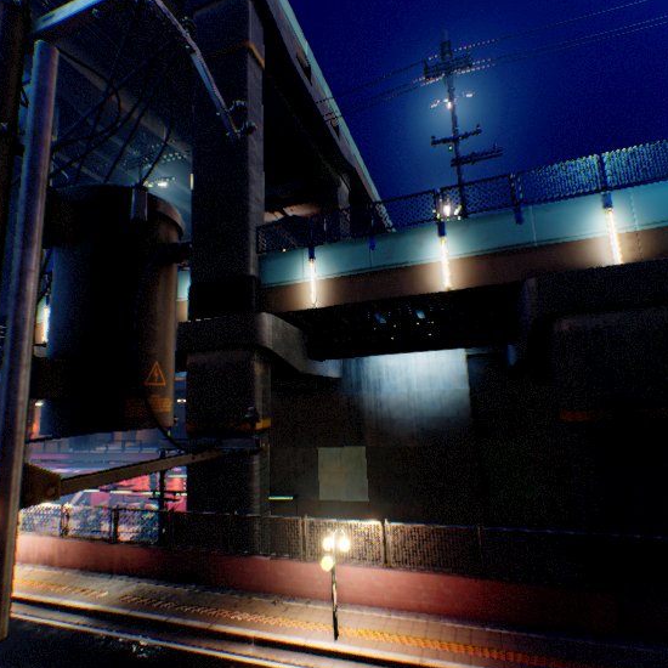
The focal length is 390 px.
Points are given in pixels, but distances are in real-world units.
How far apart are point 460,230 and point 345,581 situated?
11.9m

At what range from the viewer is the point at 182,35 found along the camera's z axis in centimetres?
404

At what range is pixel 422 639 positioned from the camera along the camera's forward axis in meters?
9.33

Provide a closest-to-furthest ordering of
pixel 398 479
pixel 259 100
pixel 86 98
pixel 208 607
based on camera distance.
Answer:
pixel 208 607, pixel 259 100, pixel 398 479, pixel 86 98

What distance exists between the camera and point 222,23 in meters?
18.2

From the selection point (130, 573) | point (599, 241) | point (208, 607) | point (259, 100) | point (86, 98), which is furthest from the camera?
point (86, 98)

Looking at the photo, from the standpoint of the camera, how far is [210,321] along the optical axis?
1586 centimetres

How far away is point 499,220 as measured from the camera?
13442 millimetres

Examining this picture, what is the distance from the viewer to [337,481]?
23.0m

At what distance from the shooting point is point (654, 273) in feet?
36.3

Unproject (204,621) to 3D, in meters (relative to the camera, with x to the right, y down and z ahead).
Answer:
(-3.49, 7.77, 10.57)

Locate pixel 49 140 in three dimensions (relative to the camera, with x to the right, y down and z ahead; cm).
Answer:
(-164, -112, 223)

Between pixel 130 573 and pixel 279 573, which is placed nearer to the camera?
pixel 279 573

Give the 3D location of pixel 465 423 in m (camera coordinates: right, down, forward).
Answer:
(7.15, 4.85, 21.11)

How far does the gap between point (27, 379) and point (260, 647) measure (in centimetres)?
1070

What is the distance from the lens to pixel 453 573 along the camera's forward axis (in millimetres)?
10415

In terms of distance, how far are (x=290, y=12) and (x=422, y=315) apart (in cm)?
1978

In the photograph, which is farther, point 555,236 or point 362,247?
point 362,247

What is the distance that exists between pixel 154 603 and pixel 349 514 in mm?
12685

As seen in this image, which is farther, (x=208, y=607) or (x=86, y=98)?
(x=86, y=98)

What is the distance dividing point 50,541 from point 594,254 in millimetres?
22064

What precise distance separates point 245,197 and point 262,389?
26.5ft

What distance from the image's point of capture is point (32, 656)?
974 centimetres
